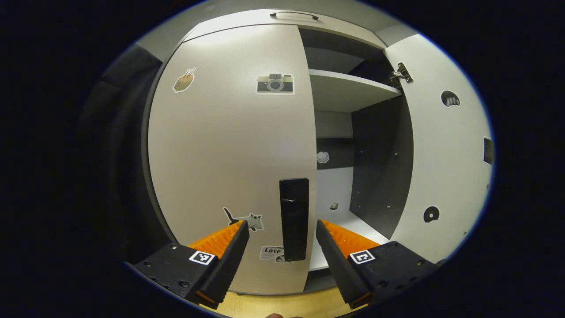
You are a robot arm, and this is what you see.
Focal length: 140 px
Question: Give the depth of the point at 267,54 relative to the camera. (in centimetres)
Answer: 14.9

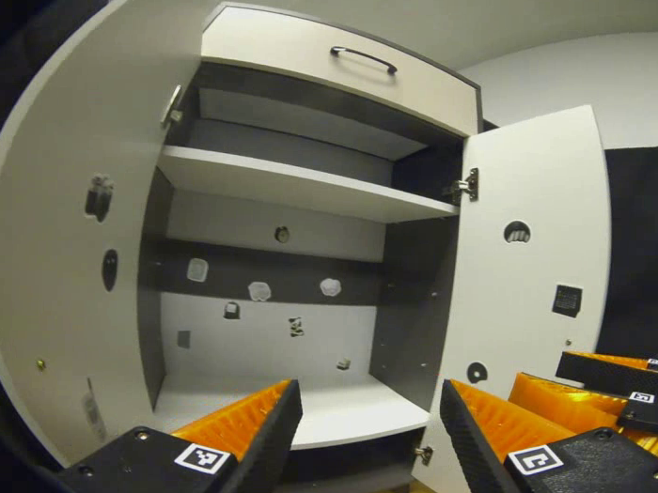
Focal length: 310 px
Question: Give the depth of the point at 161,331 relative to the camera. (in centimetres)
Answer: 51.2

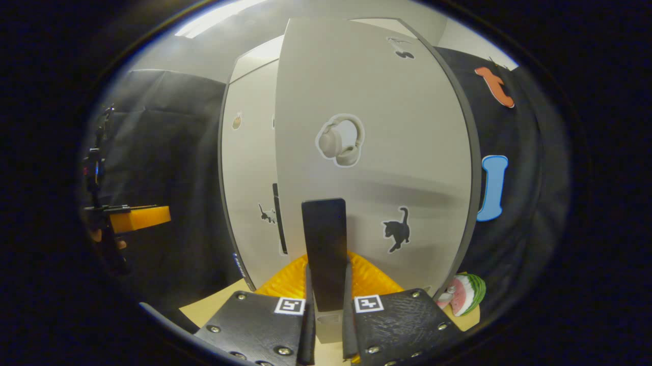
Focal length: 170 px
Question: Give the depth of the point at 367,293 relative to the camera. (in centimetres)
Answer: 7.6

